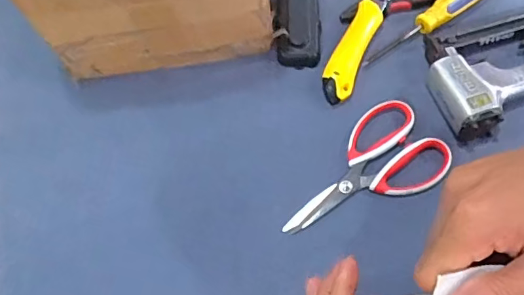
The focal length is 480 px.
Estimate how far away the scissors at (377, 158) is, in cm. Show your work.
Opposite edges: (282, 233), (410, 105)
True size across the line of sight ≈ 19.2 cm
Apparent size = √((410 − 282)² + (233 − 105)²) = 181 px
Distance from the camera = focal length × true size ÷ apparent size = 480 × 19.2 ÷ 181 = 50.9 cm
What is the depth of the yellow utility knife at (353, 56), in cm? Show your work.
Opposite edges: (374, 0), (329, 103)
True size across the line of sight ≈ 13.3 cm
Apparent size = √((374 − 329)² + (103 − 0)²) = 112 px
Distance from the camera = focal length × true size ÷ apparent size = 480 × 13.3 ÷ 112 = 57.0 cm
